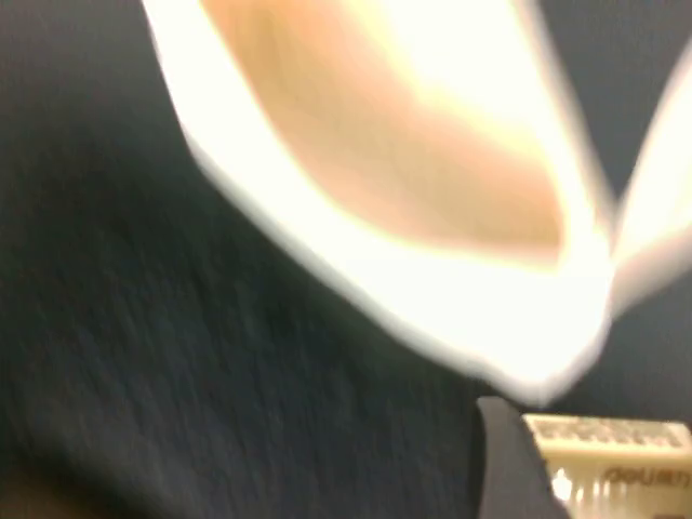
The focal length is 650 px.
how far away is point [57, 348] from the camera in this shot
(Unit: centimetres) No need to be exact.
32 centimeters from the camera.
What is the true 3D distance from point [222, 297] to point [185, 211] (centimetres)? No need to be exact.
Straight line: 5 centimeters.
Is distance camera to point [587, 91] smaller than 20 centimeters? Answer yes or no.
no
